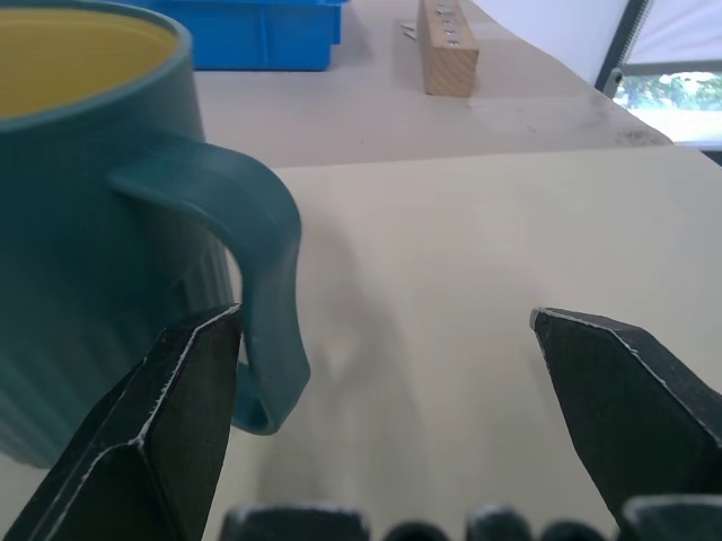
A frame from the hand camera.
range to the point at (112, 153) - 7.1 centimeters
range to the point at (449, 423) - 12.5 centimeters
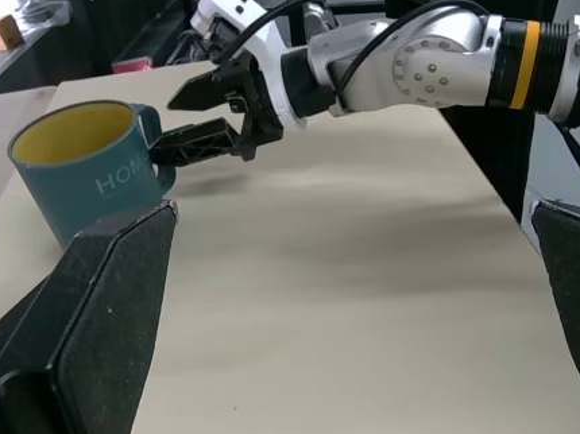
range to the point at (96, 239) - 7.9 centimeters
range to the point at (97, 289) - 7.0 centimeters
